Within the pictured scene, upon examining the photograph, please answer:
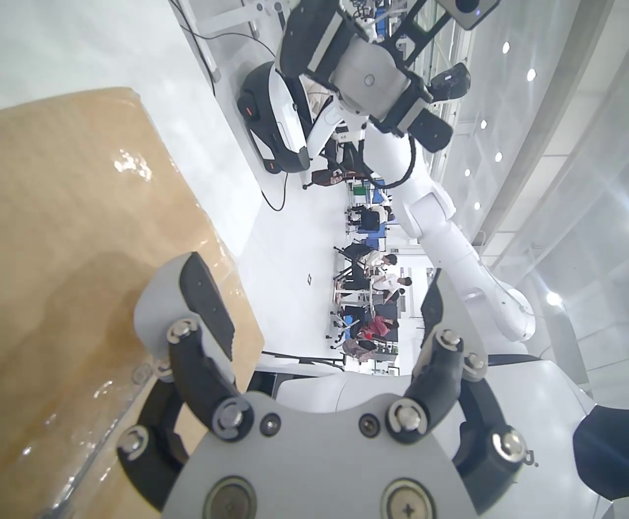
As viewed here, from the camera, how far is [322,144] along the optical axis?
1.796m

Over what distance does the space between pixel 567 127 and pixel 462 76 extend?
542.2cm

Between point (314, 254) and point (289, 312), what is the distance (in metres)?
1.131

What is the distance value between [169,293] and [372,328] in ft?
14.770

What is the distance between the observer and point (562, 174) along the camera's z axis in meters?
5.008

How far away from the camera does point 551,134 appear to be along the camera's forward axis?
15.091 feet

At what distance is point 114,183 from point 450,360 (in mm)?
158

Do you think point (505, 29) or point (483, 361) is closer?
point (483, 361)

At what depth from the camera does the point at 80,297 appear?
0.094 meters

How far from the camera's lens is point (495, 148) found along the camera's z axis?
19.969ft

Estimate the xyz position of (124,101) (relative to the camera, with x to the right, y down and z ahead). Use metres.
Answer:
(-0.095, -0.077, 0.106)

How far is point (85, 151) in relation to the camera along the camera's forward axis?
92mm

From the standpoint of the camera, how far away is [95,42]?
0.212 m

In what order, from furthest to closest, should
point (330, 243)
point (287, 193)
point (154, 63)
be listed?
point (330, 243) > point (287, 193) > point (154, 63)

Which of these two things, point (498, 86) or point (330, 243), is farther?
point (498, 86)

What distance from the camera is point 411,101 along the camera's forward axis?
0.178 m

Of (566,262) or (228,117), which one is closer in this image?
(228,117)

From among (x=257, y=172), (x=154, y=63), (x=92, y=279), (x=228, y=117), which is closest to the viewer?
(x=92, y=279)

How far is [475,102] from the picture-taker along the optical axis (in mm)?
6122

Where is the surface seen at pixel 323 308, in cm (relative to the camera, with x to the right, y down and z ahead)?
(4.5, 79.5, 385.4)

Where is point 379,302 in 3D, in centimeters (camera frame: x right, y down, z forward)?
(122.9, 87.8, 489.4)

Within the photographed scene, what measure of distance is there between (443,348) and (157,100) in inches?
16.14

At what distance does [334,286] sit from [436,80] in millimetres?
3942
